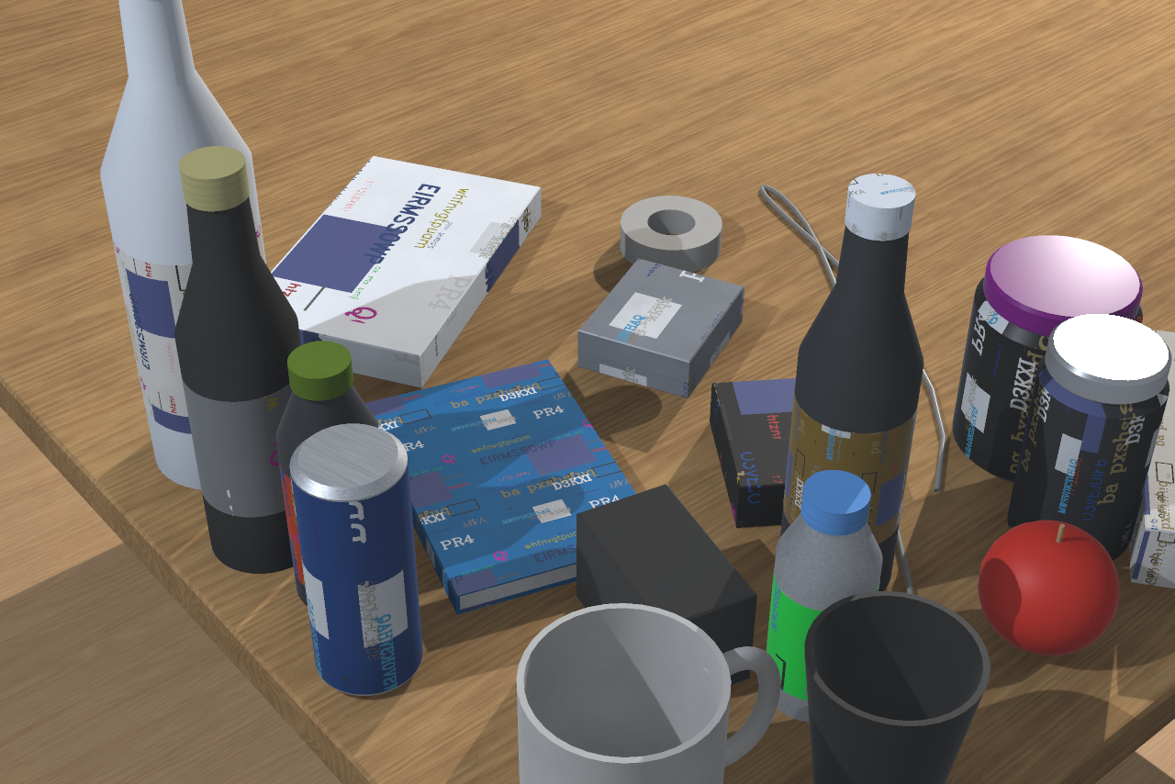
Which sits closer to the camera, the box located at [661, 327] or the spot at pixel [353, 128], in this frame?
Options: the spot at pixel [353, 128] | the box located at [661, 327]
the box located at [661, 327]
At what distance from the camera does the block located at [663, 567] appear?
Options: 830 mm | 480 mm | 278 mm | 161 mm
830 mm
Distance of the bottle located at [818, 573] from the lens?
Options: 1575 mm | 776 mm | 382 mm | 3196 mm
776 mm
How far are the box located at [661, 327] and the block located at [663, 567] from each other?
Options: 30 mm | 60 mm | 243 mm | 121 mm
243 mm
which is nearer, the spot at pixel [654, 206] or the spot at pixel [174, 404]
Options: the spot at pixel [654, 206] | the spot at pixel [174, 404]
the spot at pixel [174, 404]
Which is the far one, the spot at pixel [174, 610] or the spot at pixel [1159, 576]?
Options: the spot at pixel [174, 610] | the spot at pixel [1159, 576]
the spot at pixel [174, 610]
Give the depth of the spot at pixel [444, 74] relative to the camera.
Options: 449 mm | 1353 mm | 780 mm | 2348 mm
1353 mm
